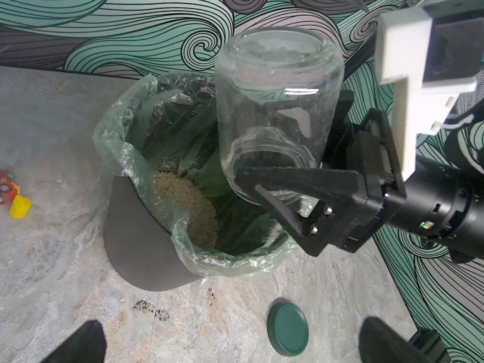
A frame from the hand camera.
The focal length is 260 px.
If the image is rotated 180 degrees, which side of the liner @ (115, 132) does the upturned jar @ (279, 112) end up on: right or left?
Left
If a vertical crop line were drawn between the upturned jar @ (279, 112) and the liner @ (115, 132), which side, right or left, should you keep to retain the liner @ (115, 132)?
Left
